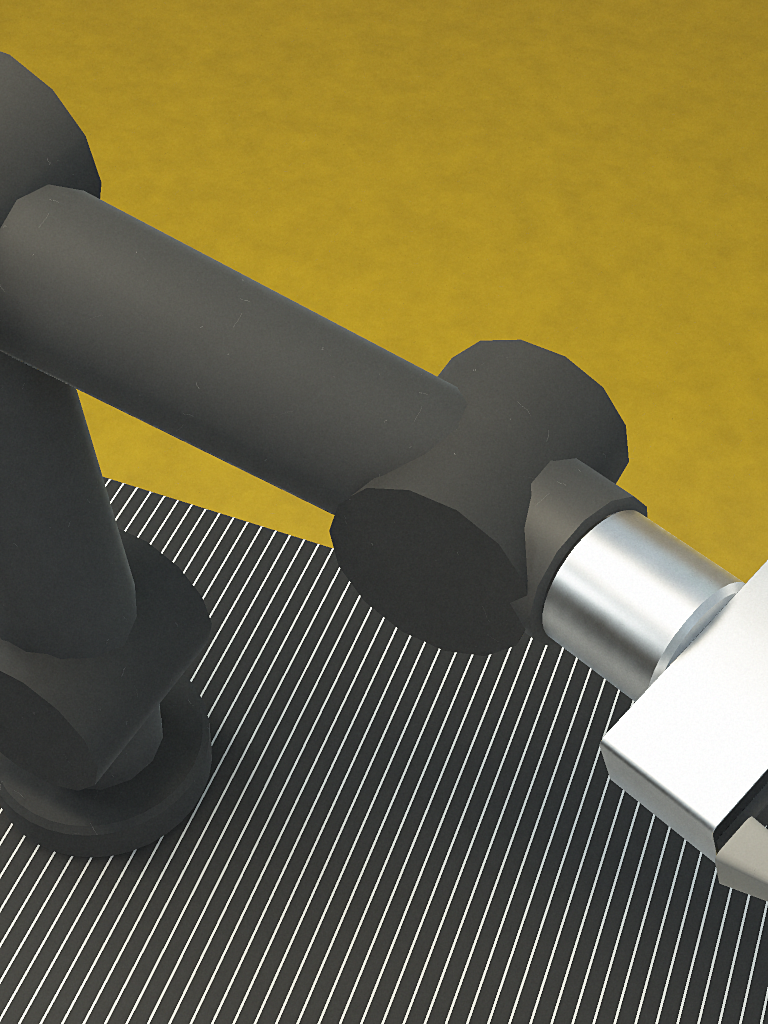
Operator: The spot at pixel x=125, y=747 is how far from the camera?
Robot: Maybe 0.884 metres.
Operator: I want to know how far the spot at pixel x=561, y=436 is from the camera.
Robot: 0.690 metres from the camera.
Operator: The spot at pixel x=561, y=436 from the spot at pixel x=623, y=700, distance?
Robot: Straight line: 0.361 metres.
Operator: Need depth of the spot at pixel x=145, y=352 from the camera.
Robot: Somewhere near 0.642 metres.
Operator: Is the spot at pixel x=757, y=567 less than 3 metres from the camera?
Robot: Yes
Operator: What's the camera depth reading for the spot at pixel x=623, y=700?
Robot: Looks like 1.003 metres.
